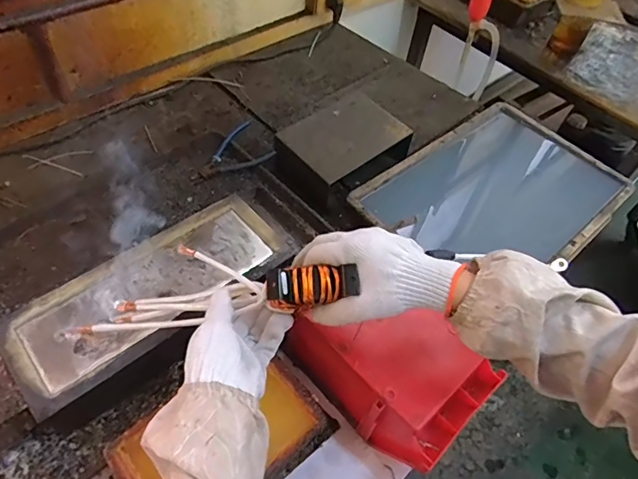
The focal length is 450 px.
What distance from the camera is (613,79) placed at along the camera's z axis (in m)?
1.117

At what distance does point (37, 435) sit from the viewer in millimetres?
522

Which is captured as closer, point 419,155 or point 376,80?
point 419,155

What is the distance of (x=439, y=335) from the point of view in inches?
20.07

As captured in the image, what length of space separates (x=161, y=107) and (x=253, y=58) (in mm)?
286

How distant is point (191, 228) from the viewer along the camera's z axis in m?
0.623

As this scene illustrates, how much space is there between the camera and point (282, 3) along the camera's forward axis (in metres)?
1.070

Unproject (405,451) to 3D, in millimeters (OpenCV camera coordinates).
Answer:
(94, 231, 493)

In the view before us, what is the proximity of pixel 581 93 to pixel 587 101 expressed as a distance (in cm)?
2.5

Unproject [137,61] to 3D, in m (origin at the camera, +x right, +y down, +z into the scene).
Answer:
(-0.361, -0.356, 0.905)

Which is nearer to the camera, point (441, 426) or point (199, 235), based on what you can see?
point (441, 426)

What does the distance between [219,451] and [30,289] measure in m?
0.456

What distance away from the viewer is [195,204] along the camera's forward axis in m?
0.751

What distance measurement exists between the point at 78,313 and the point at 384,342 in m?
0.356

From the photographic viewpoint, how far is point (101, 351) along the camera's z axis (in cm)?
51.2

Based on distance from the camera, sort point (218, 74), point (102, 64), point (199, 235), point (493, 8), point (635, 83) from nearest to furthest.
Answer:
point (199, 235) < point (102, 64) < point (218, 74) < point (635, 83) < point (493, 8)

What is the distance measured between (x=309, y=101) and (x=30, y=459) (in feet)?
2.557

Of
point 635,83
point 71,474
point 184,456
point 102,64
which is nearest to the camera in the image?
point 184,456

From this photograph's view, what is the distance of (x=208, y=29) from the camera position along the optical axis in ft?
3.197

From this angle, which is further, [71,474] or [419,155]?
[419,155]

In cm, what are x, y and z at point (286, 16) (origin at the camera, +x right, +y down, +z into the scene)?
(-7.8, -53.9, 109.6)

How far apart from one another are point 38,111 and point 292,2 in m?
0.617

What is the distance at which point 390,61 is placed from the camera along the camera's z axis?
42.39 inches
